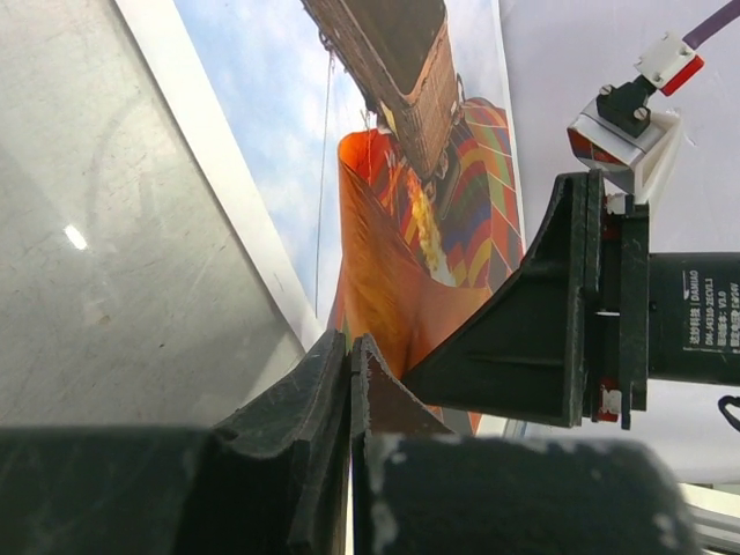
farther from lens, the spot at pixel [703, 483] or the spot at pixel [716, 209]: The spot at pixel [703, 483].
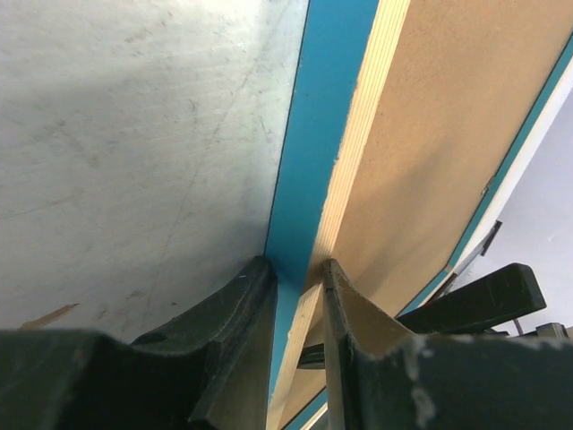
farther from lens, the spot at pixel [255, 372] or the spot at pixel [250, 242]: The spot at pixel [250, 242].
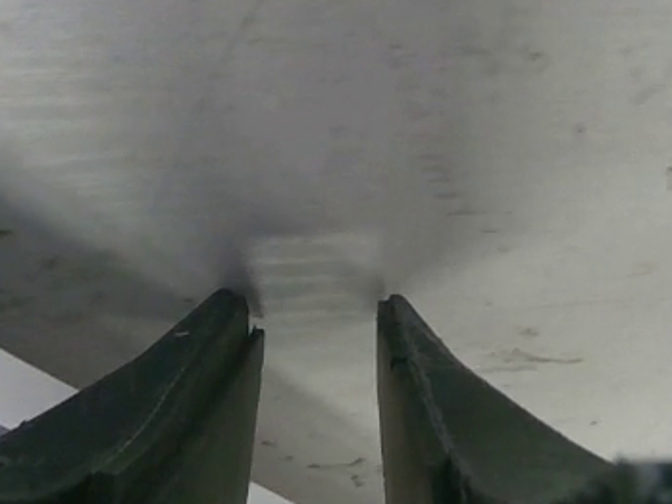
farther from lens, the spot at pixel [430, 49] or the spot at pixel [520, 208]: The spot at pixel [520, 208].
